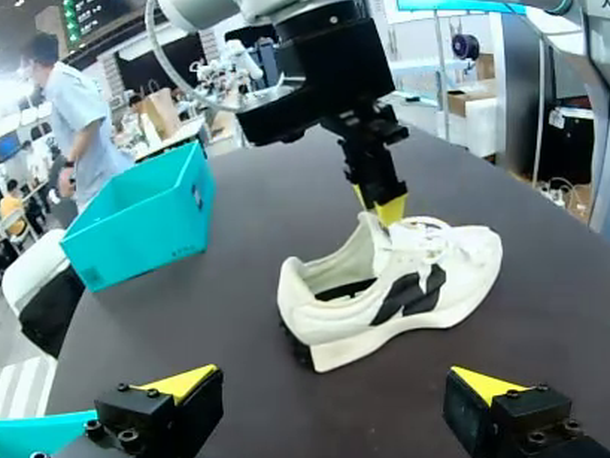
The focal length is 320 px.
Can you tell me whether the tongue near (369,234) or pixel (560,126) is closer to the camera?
tongue near (369,234)
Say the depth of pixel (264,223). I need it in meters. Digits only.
0.625
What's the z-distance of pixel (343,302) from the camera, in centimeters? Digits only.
29.1
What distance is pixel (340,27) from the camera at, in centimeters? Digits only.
17.9
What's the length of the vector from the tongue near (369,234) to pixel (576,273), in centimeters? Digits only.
31.6
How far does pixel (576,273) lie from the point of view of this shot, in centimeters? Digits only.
31.7
